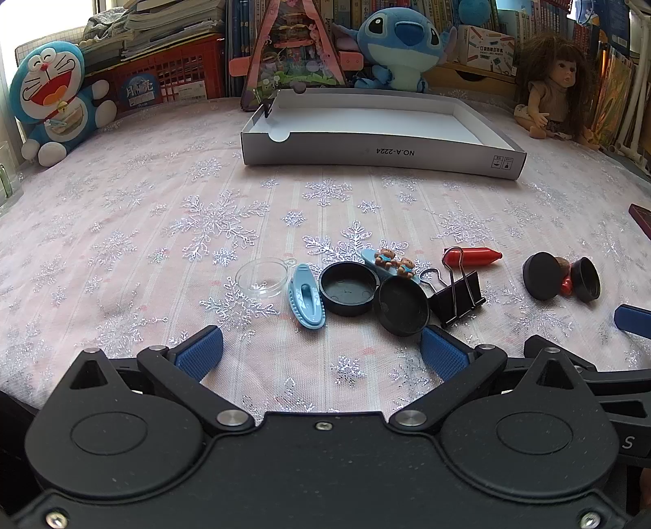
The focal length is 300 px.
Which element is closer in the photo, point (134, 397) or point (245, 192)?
point (134, 397)

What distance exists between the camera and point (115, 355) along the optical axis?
0.136 meters

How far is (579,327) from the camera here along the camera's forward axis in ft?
0.482

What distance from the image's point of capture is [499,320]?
0.157m

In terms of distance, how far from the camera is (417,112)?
1.434 feet

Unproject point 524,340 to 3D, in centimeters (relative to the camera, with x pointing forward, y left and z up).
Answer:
(14.5, -11.8, -5.0)

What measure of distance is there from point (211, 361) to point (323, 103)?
0.429 metres

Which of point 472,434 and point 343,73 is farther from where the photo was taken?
point 343,73

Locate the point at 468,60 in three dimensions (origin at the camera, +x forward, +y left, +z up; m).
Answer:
(0.478, -0.298, 0.403)

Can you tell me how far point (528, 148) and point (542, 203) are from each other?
0.591ft

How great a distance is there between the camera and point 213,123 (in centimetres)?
39.6

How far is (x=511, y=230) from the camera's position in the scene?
22.0 centimetres

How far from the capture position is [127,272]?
0.594 feet

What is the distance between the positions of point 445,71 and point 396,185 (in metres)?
0.426

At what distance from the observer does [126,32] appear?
35.6 centimetres

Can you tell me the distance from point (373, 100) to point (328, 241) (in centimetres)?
33.7

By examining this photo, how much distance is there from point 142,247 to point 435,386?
21.5cm

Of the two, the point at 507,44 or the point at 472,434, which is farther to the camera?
the point at 507,44

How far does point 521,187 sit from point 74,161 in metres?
0.640

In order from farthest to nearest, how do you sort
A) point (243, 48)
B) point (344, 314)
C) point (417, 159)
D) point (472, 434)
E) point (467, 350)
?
point (243, 48) → point (417, 159) → point (344, 314) → point (467, 350) → point (472, 434)

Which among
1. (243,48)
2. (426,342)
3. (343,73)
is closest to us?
(426,342)

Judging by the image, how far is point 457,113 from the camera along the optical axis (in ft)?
1.383

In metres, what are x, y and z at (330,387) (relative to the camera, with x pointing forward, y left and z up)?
(0.130, -0.003, -0.060)
